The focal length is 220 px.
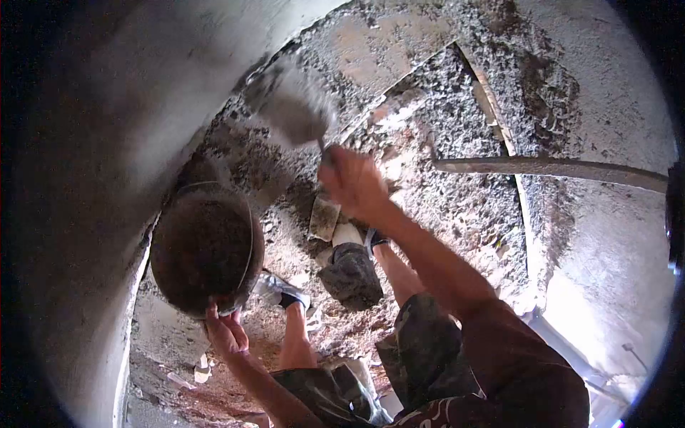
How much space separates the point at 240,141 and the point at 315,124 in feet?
0.724

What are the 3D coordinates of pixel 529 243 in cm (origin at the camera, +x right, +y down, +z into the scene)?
(119.5, 17.0, 107.6)

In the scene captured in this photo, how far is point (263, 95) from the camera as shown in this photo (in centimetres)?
26.4

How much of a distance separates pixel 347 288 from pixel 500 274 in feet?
4.192

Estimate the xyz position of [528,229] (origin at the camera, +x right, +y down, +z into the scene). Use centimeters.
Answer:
(104.1, 6.6, 95.3)

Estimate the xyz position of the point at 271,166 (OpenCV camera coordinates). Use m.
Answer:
(-0.176, -0.116, 0.473)

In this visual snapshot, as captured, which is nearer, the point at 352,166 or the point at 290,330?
the point at 352,166

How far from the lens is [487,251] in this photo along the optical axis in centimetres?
99.1

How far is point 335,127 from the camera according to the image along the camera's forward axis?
1.487 ft

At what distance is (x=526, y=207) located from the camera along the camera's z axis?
2.700 ft

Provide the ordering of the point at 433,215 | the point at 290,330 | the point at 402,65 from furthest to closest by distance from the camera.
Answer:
the point at 433,215 > the point at 290,330 > the point at 402,65

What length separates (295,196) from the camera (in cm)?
60.9

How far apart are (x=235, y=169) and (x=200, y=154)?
9.8 centimetres

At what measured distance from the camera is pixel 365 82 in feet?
1.369

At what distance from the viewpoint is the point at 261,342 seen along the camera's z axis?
83.7 centimetres

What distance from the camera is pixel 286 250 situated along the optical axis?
69.8 cm

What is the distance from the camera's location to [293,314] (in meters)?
0.631

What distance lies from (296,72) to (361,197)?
0.319 meters

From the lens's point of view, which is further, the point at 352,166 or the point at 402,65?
the point at 402,65

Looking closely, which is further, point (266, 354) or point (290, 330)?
point (266, 354)

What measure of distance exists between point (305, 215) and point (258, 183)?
0.656 feet

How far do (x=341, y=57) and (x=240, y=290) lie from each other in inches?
20.14

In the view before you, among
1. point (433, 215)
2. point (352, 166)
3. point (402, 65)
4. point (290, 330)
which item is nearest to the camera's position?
point (352, 166)
